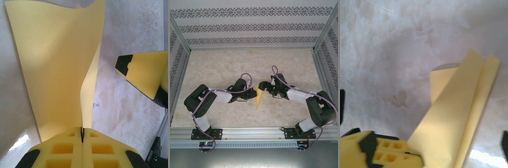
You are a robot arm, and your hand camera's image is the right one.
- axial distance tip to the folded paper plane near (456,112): 0.031 m
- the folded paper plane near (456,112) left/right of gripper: Right
